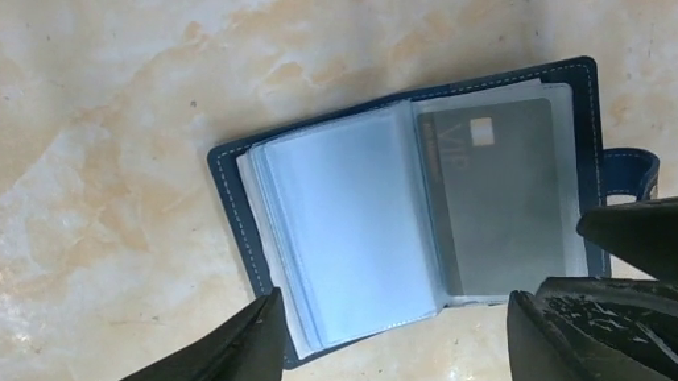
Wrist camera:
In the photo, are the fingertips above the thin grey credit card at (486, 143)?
no
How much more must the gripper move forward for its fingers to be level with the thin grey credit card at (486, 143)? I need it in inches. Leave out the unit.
3.8
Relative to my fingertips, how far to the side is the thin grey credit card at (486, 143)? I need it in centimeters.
3.7 right
